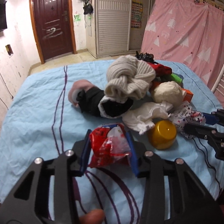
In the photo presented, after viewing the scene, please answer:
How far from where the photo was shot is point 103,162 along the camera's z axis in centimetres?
9.4

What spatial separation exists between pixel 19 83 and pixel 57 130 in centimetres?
176.2

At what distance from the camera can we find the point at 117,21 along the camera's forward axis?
4.892 feet

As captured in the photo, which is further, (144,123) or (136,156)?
(144,123)

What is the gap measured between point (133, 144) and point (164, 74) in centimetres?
16.2

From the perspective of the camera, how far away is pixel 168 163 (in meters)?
0.071

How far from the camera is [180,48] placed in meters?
1.039

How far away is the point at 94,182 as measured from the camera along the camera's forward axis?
102 millimetres

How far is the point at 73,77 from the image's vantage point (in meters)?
0.226

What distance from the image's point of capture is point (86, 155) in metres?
0.082

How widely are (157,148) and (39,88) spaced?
0.265 metres

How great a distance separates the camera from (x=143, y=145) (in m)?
0.091

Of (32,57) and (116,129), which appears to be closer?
(116,129)

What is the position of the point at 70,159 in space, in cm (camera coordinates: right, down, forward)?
(-3.1, 3.6, 6.9)

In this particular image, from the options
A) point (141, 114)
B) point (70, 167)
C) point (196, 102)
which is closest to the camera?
point (70, 167)

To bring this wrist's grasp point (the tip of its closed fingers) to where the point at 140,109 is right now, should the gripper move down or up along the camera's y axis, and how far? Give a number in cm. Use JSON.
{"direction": "up", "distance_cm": 3.4}

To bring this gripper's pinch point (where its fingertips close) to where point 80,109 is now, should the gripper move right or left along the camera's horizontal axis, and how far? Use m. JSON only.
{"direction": "left", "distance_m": 0.043}

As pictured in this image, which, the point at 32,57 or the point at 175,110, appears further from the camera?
the point at 32,57

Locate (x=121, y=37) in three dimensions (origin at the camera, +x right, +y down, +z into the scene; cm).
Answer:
(21.5, -155.1, 181.4)

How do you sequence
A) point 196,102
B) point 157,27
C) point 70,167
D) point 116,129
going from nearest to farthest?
point 70,167 < point 116,129 < point 196,102 < point 157,27

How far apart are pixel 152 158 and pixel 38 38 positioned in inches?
104.42

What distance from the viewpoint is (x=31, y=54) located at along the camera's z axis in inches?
62.93

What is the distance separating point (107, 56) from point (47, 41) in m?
1.437

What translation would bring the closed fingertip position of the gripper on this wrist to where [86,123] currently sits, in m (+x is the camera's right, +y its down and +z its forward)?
(-0.033, -0.014, 0.022)

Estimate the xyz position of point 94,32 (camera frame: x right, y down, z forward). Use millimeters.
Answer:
(-303, -1456, 1517)

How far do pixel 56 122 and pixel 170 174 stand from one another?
16.2 cm

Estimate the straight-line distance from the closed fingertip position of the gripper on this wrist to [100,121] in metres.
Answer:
0.033
